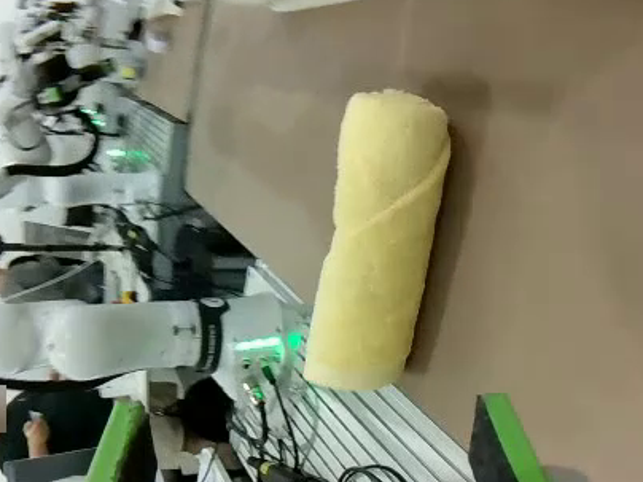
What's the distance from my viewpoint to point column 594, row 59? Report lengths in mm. 301 mm
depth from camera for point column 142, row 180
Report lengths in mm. 1971 mm
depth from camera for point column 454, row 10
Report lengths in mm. 411 mm
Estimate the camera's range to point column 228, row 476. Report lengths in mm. 1127 mm
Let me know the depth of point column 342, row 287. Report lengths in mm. 408 mm
